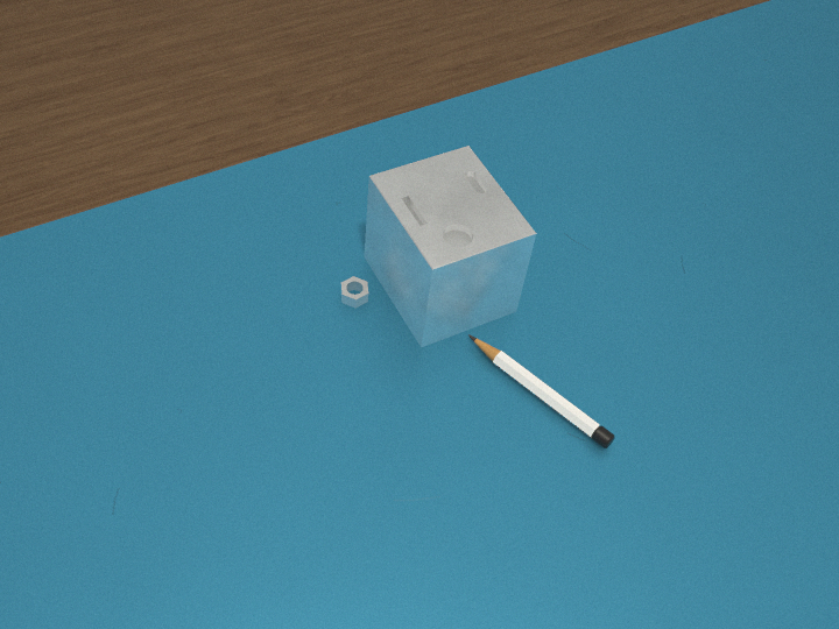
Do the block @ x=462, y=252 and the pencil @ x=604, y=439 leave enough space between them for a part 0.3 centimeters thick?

yes

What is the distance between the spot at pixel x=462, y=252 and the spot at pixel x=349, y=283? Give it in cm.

9.2

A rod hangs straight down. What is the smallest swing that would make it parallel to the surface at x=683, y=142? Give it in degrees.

90

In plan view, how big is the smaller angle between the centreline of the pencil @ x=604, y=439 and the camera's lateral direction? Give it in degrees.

42

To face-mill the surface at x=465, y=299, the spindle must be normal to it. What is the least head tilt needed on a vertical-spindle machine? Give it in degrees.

90

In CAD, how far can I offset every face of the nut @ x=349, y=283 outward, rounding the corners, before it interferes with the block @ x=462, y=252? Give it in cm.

1.0

